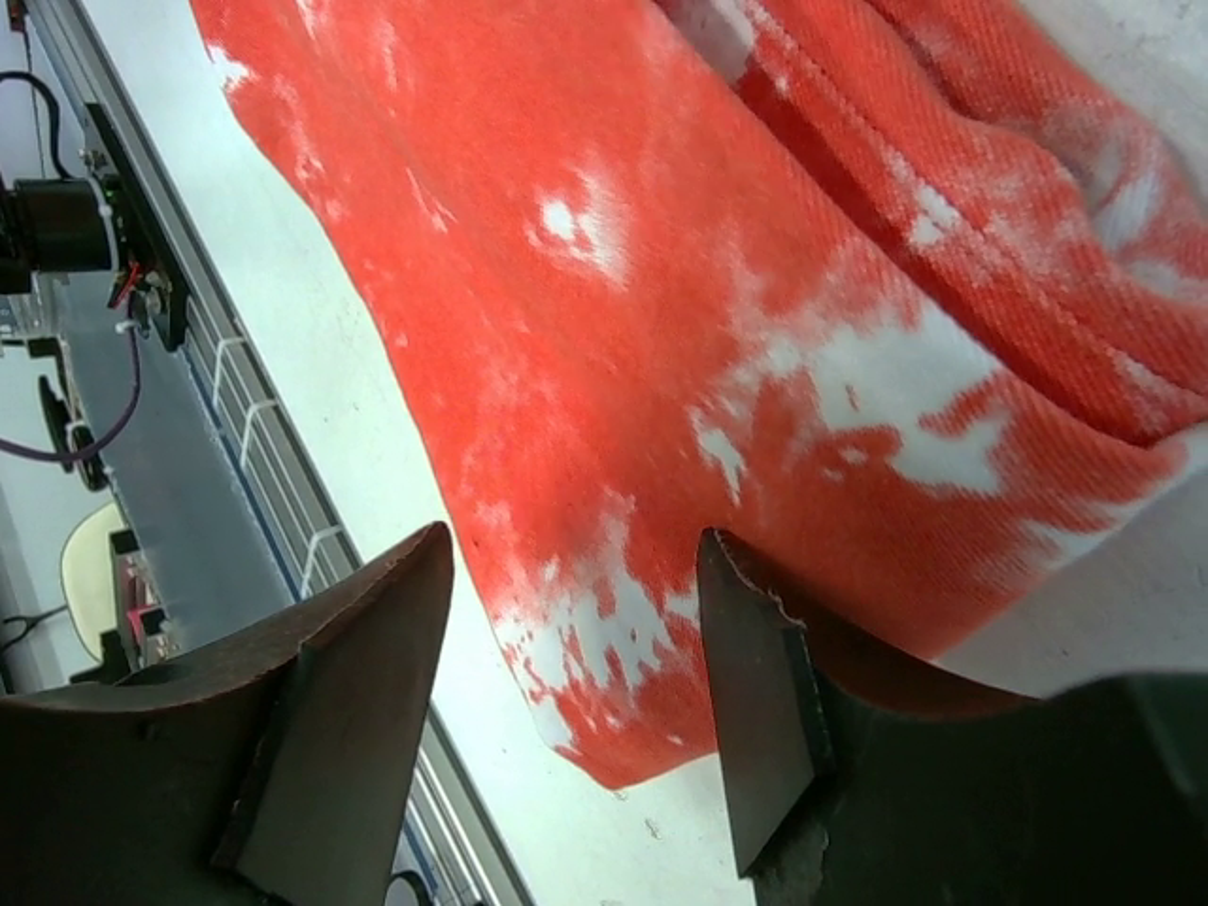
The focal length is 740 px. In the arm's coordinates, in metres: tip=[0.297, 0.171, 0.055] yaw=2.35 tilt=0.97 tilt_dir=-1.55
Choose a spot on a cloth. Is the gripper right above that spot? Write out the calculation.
Cloth: pixel (833, 282)
Where the gripper would land: (640, 523)
Gap right in the picture ≈ 0.047 m
Gap up in the picture ≈ 0.053 m
Picture right, in the arm's axes = (cos(yaw), sin(yaw)) = (cos(2.35), sin(2.35)) = (-0.703, 0.711)
Picture up, in the arm's axes = (-sin(yaw), cos(yaw)) = (-0.711, -0.703)
Move = gap right · picture right + gap up · picture up = 0.047 · (-0.703, 0.711) + 0.053 · (-0.711, -0.703) = (-0.071, -0.004) m
Goal = tip + move = (0.297, 0.171) + (-0.071, -0.004) = (0.226, 0.167) m
Length of the move = √((-0.071)² + (-0.004)²) = 0.071 m
Lined up (within 0.02 m)? 0.071 ≥ 0.02, so no
